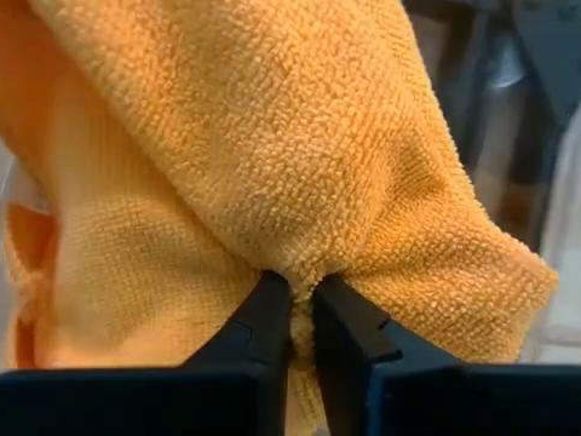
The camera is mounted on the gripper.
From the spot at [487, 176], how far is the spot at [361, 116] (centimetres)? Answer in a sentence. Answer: The distance separating the spot at [487, 176] and the spot at [361, 116] is roughly 13.7 cm.
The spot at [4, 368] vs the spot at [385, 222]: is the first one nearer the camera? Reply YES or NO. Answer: NO
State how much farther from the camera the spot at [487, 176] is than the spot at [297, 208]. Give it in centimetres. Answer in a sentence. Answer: The additional distance from the camera to the spot at [487, 176], beyond the spot at [297, 208], is 11.5 cm.
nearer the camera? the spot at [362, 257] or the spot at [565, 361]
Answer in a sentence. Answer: Of the spot at [362, 257] and the spot at [565, 361], the lower depth value goes to the spot at [362, 257].
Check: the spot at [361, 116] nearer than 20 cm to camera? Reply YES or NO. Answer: YES
